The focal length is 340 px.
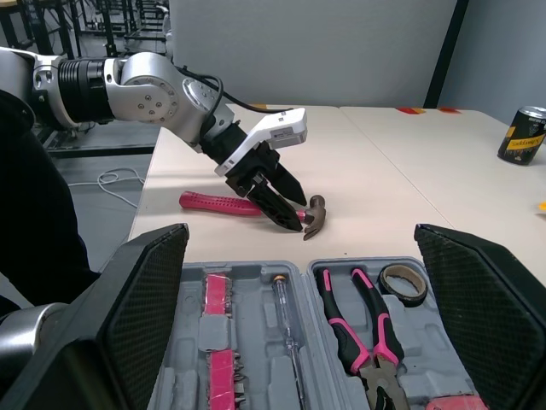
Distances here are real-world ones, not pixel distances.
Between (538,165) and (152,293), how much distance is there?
758 mm

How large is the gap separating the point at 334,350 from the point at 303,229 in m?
0.16

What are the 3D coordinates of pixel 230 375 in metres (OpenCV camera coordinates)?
(-0.029, 0.117, 0.226)

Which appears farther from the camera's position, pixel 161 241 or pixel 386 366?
pixel 386 366

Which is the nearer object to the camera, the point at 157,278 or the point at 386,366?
the point at 157,278

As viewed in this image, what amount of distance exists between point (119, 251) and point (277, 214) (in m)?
0.30

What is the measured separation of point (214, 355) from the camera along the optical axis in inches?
9.29

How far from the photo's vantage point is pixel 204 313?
0.875 feet

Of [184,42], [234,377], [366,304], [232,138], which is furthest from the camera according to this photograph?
[184,42]

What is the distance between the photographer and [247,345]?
9.93 inches

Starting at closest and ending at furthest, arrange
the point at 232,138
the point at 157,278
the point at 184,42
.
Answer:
the point at 157,278 < the point at 232,138 < the point at 184,42

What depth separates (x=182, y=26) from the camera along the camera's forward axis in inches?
26.53

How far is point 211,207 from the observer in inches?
15.77

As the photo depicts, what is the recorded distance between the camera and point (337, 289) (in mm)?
302

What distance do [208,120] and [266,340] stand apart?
0.735 feet

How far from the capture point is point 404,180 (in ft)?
1.68

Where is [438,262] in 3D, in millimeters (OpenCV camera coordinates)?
(45, 16, 90)

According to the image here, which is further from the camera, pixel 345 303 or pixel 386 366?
pixel 345 303

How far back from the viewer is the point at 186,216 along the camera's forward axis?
15.61 inches

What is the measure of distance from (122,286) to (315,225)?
32.3 centimetres

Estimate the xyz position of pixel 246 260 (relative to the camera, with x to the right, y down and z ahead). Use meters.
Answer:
(-0.028, 0.057, 0.341)

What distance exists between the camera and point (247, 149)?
0.35 m

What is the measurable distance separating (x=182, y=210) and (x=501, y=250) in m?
0.37
